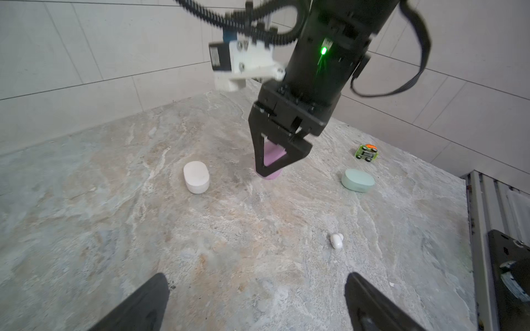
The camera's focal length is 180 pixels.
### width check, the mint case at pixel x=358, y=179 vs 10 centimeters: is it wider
No.

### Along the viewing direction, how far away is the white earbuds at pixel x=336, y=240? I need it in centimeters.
27.6 centimeters.

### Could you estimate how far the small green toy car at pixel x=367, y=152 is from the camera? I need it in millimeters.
446 millimeters.

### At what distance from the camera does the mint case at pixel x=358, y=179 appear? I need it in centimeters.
36.4 centimeters.

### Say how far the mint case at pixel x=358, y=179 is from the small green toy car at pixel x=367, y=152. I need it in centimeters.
12.0 centimeters.

